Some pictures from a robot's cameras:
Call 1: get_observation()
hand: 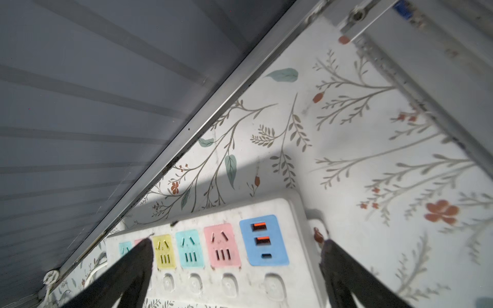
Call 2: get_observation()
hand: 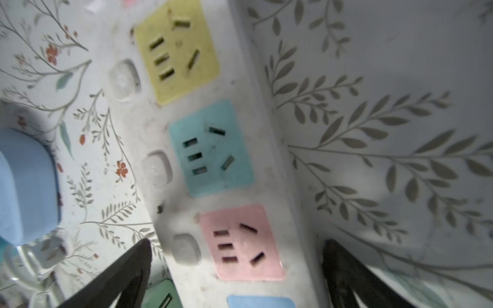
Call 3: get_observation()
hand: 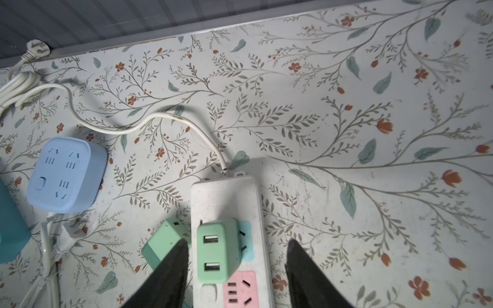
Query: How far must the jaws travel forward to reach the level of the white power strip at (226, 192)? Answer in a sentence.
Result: The forward offset of the white power strip at (226, 192) from the gripper's fingertips along the gripper's axis is 87 mm.
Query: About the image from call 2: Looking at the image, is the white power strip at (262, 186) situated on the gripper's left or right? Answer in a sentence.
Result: The lateral correction needed for the white power strip at (262, 186) is to the right.
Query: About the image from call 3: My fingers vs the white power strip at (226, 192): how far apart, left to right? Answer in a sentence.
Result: To be in line with the white power strip at (226, 192), the fingertips should slide 10 mm left.
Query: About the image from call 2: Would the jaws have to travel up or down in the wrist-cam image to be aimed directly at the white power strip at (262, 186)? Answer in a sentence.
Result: To aim directly at the white power strip at (262, 186), the end effector must shift, in its own camera frame, up.
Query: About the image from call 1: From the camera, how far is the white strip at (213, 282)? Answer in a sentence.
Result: Seen from the camera, the white strip at (213, 282) lies at a depth of 158 mm.
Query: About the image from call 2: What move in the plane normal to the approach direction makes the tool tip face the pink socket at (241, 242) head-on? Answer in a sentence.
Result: To line the gripper up with the pink socket at (241, 242), it should move 3 mm right and 19 mm up.
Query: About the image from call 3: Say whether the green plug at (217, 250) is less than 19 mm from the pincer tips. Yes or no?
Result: no
